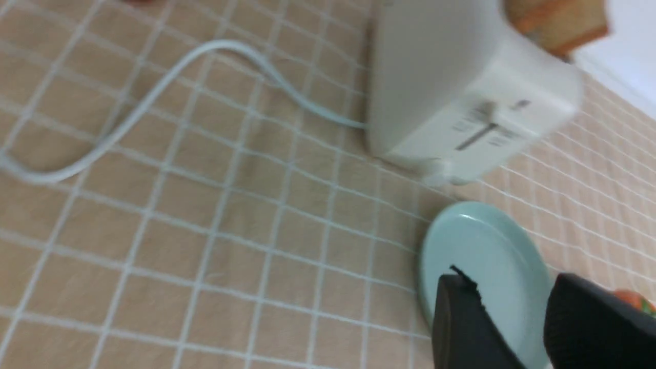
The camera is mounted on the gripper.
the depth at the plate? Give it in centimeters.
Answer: 50.4 cm
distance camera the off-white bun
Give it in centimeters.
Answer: no off-white bun in this image
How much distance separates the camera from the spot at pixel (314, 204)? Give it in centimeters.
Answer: 41.1 cm
